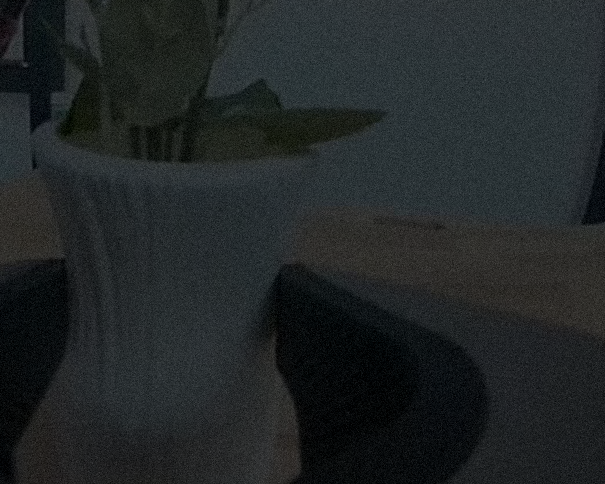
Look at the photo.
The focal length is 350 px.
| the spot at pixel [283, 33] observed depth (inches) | 30.2 |
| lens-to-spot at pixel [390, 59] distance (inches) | 32.0 |
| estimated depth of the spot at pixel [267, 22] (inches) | 29.5 |
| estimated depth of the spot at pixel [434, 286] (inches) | 18.9 |
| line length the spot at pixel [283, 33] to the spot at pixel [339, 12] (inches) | 5.8 |
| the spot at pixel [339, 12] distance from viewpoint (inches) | 29.5 |
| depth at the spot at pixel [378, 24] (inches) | 30.2 |
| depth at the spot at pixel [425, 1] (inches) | 29.4 |
